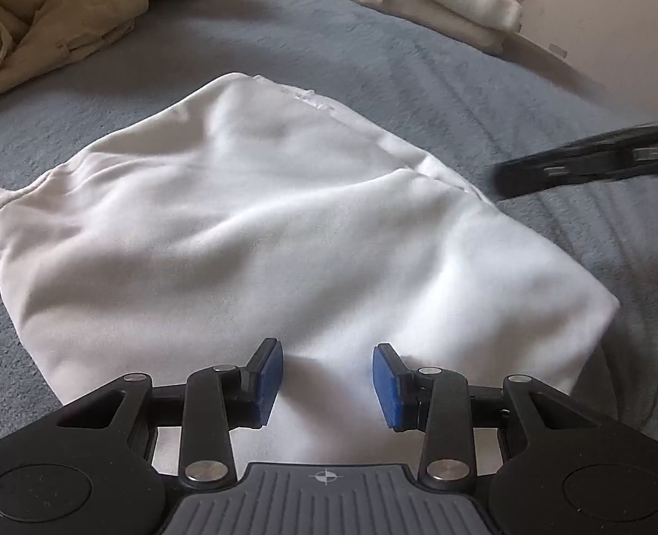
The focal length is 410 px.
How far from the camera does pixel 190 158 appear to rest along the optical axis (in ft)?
0.692

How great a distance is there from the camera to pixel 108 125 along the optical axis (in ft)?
0.808

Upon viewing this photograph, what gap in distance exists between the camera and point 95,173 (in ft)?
0.620

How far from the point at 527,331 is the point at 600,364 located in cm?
13.3

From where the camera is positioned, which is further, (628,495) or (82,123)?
(82,123)

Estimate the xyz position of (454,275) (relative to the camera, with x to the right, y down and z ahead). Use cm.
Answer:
(5.2, 0.3, 16.6)

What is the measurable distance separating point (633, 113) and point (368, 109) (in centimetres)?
53.7

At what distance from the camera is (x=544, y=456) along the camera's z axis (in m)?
0.062

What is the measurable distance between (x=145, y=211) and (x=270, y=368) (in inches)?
4.17

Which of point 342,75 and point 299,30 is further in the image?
point 299,30

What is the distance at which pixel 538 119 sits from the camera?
0.382 metres

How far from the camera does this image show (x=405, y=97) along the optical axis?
1.108 ft

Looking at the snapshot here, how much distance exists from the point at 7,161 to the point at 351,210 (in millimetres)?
232

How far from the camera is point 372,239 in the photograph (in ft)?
0.580

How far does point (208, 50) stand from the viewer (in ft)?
1.102

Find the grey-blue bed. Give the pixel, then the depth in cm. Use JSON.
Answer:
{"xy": [381, 61], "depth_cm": 37.6}

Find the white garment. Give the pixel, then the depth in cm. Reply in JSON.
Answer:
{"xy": [272, 225], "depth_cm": 17.5}

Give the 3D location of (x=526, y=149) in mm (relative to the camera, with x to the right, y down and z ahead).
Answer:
(179, -107, 334)

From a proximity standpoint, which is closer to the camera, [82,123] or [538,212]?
[82,123]
